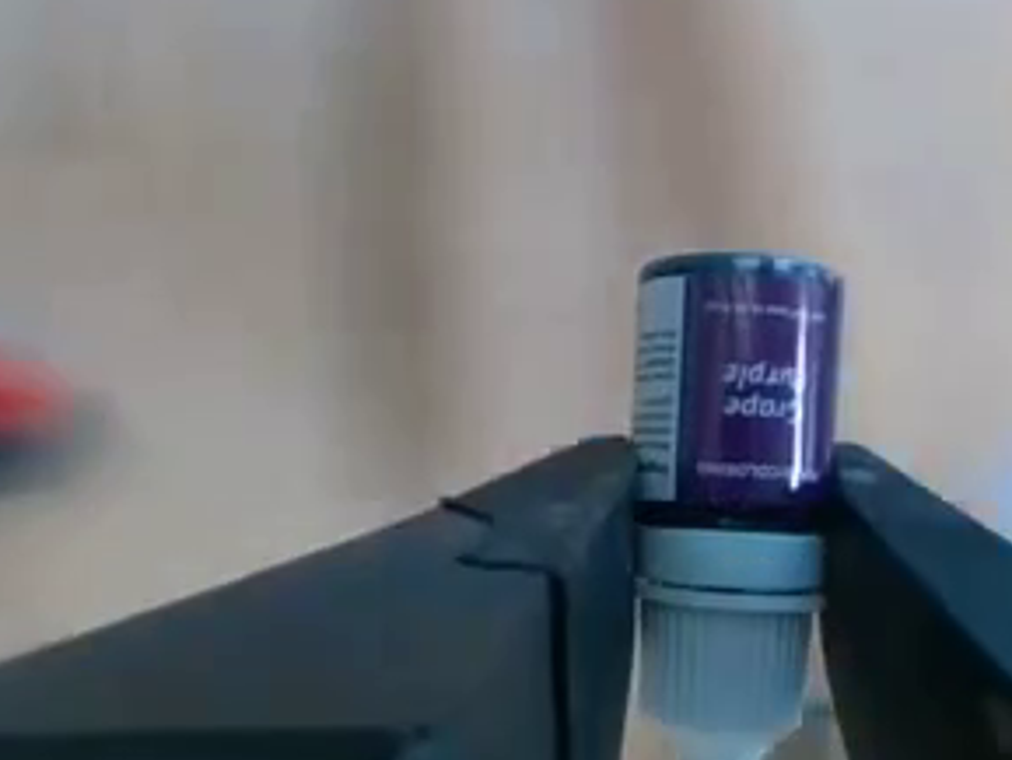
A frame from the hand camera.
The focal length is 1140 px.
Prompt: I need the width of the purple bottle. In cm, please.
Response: That'd be about 1.7cm.

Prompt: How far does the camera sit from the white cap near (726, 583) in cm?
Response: The white cap near (726, 583) sits about 9.1cm away.

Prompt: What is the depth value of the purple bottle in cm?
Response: 9.4cm.

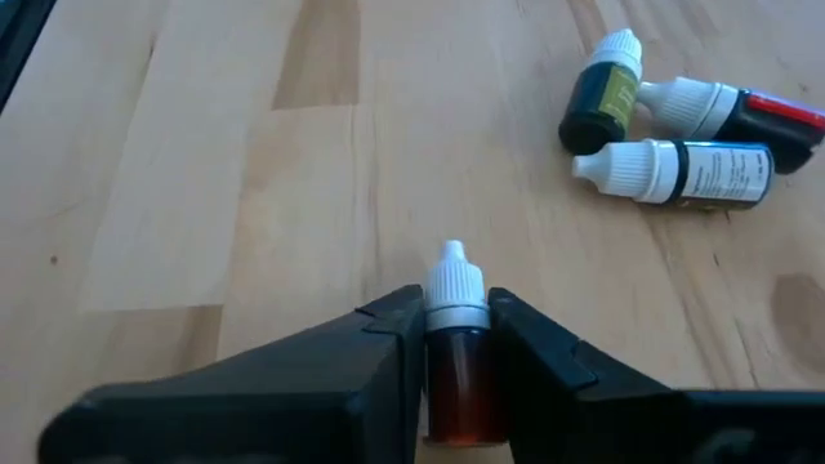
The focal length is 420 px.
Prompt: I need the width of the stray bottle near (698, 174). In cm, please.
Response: That'd be about 1.5cm.

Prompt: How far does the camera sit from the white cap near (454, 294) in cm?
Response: The white cap near (454, 294) sits about 8.6cm away.

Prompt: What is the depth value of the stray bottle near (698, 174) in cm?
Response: 9.9cm.

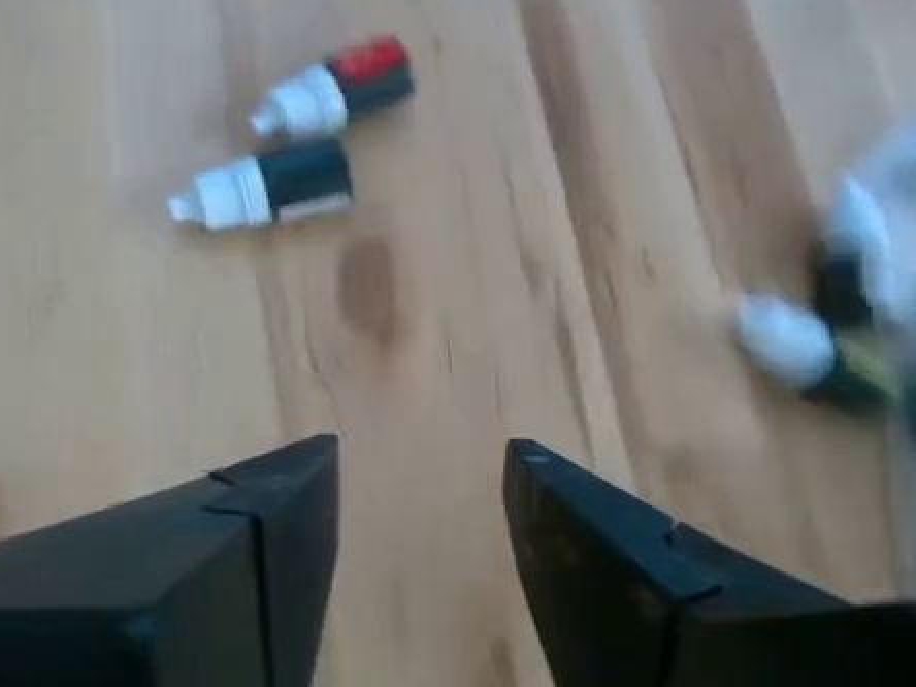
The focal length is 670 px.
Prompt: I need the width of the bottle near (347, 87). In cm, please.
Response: That'd be about 1.7cm.

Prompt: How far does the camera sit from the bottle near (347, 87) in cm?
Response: The bottle near (347, 87) sits about 18.2cm away.

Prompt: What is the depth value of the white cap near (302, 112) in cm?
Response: 17.7cm.

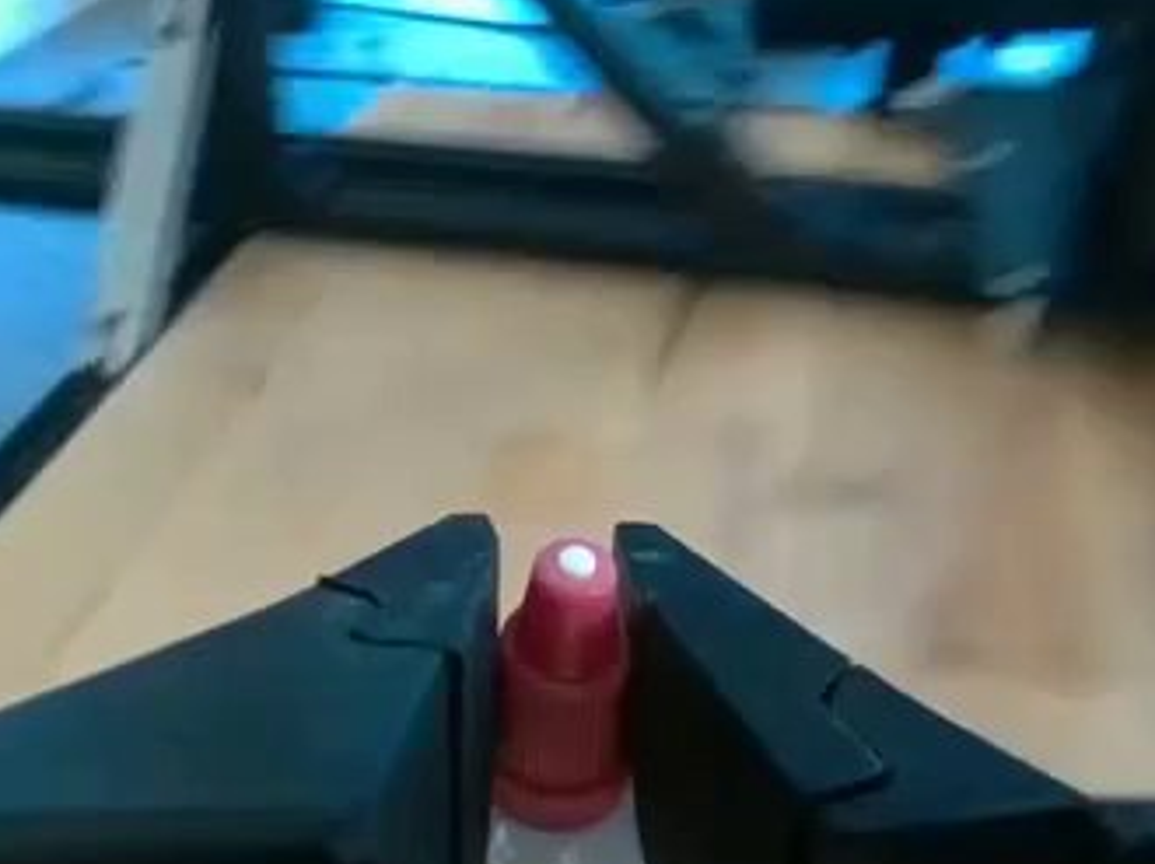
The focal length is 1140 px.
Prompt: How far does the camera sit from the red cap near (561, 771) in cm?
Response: The red cap near (561, 771) sits about 9.0cm away.

